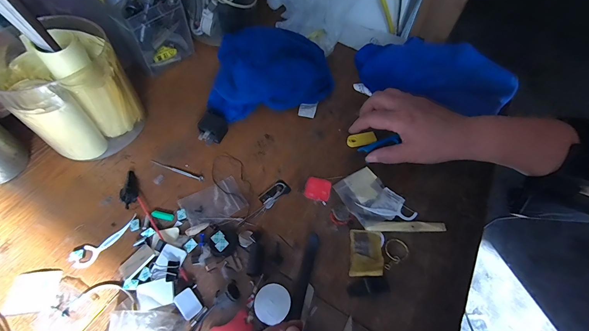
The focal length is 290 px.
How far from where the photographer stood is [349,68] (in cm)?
48.5

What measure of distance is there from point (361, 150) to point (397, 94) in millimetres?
90

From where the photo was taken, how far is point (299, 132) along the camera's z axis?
41.8cm

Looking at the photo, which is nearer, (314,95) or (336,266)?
(336,266)

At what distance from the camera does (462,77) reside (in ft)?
1.36

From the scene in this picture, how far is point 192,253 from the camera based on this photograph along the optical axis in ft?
1.04

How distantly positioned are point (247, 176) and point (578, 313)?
4.106ft

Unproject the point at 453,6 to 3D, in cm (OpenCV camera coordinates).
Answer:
(79.0, -78.7, 143.2)

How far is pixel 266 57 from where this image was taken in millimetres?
425

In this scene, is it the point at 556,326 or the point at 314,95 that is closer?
the point at 314,95

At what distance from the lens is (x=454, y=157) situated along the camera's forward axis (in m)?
0.31

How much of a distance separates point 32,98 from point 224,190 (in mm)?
217

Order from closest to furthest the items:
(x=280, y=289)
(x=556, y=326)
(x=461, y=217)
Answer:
(x=280, y=289) → (x=461, y=217) → (x=556, y=326)

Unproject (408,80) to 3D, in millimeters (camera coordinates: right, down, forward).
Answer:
(162, -120, 410)

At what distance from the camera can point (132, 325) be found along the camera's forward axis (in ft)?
0.86

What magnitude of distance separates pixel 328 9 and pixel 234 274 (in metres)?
0.45

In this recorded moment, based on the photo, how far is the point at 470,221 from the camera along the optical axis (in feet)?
1.11

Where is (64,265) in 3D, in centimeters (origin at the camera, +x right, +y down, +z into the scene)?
(-24.3, 10.5, 30.7)

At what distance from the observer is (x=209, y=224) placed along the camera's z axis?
1.100 ft

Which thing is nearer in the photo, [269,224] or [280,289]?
[280,289]

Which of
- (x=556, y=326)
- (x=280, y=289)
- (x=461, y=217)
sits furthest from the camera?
(x=556, y=326)

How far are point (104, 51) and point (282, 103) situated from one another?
22.9 cm

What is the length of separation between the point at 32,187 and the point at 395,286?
44.0 cm
